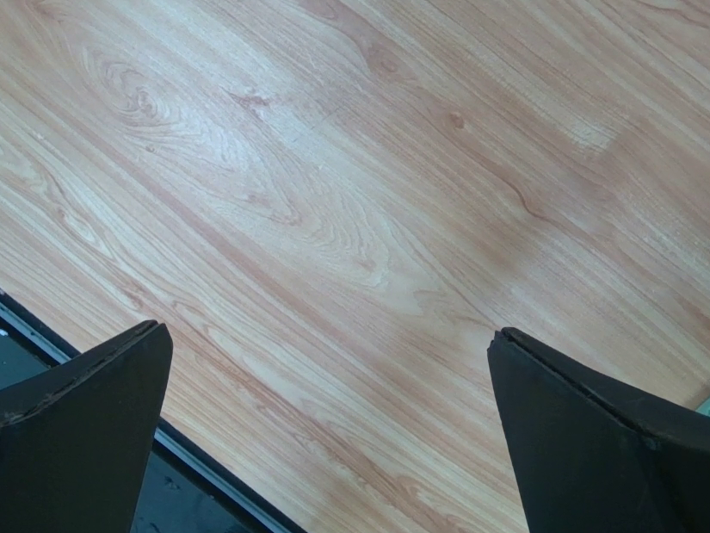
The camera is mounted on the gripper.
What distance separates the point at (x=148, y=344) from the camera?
Approx. 13.2 centimetres.
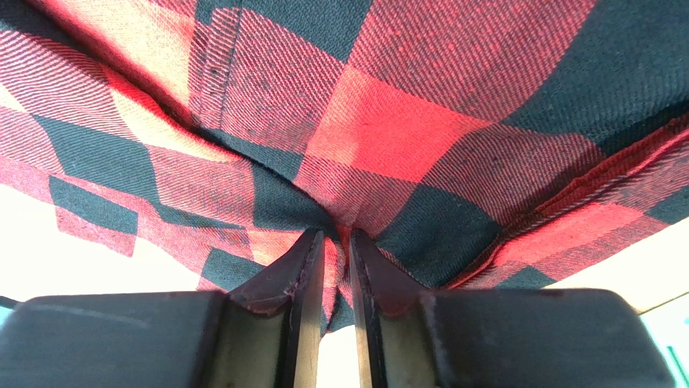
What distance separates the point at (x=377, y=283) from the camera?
Approx. 8.4 centimetres.
